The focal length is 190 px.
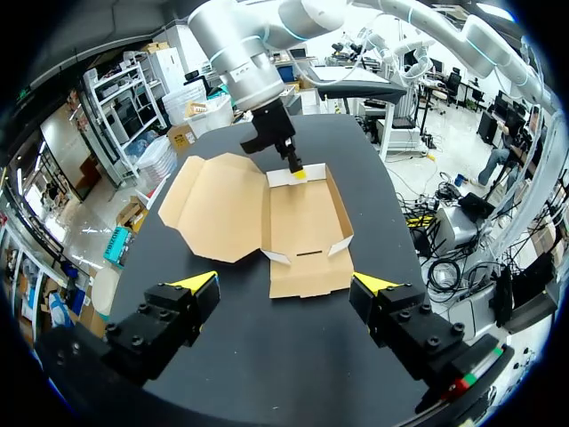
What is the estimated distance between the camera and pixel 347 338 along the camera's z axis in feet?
0.704

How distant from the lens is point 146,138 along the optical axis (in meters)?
2.486

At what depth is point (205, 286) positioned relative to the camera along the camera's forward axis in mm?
88

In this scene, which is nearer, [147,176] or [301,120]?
[301,120]

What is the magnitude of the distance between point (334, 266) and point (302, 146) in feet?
1.239

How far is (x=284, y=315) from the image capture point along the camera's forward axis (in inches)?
9.99

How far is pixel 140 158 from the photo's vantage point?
154.9 cm

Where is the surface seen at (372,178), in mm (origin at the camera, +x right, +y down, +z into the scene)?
(206, -74, 413)

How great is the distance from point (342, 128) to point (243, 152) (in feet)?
1.149

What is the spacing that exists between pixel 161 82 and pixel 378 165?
4.339 metres

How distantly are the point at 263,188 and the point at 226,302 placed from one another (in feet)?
0.741

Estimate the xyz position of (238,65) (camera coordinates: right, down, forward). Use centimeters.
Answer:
(-7.3, -22.3, 22.2)

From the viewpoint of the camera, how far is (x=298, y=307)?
260mm

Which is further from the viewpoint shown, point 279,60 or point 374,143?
point 279,60

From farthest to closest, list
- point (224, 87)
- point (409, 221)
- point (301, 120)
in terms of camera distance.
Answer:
point (224, 87)
point (409, 221)
point (301, 120)

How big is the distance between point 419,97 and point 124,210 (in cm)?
334.4

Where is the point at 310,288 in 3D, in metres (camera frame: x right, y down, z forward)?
(0.038, 0.123, 0.271)

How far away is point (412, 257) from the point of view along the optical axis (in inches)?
10.76

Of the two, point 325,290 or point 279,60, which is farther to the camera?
point 279,60

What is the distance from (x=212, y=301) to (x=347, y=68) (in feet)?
7.422

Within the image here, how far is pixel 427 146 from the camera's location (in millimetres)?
1735

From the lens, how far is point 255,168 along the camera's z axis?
0.387m

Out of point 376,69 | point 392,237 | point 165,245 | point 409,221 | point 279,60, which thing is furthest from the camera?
point 279,60
